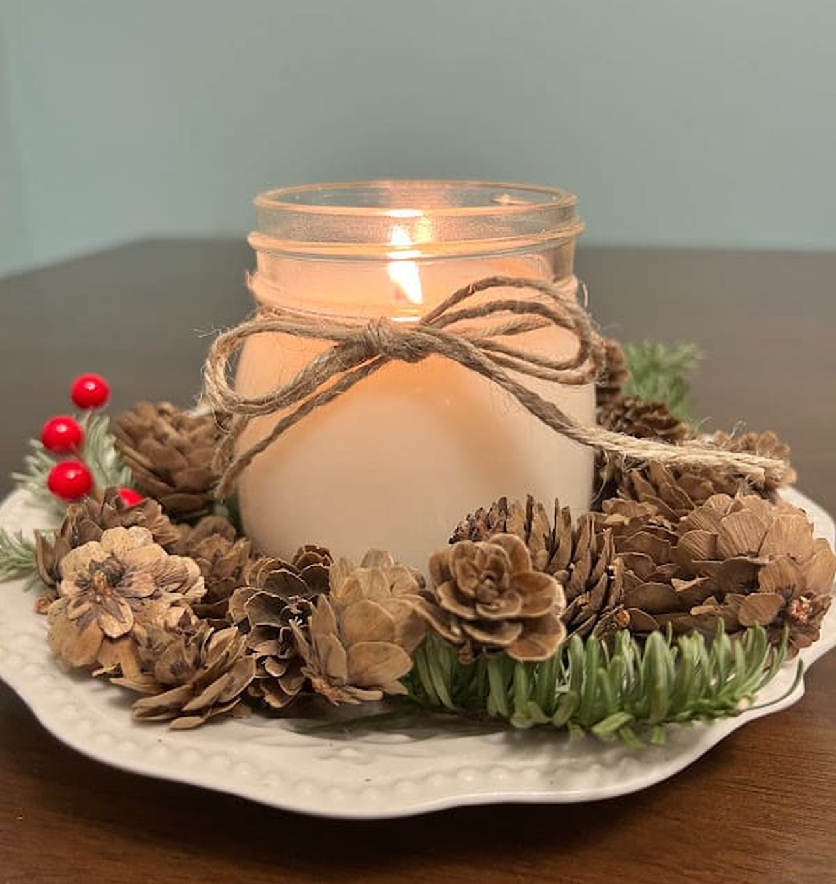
the green pine sprig at <605, 683> depth value ... 322mm.
spatial distance the green pine sprig at <605, 683> to the glass jar at <403, 407> ... 79mm.
3D dist the large pine cone at <733, 570> to the pine cone at <560, 558> ... 36mm.
